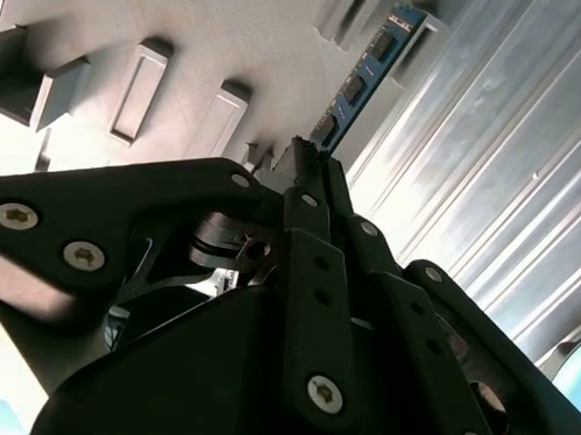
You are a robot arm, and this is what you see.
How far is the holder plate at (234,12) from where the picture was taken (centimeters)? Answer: 23.4 cm
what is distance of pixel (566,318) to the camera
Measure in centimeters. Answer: 34.7 cm
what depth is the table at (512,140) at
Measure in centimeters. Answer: 27.7 cm
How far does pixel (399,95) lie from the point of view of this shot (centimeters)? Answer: 25.8 cm
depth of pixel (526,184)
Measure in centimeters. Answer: 29.2 cm
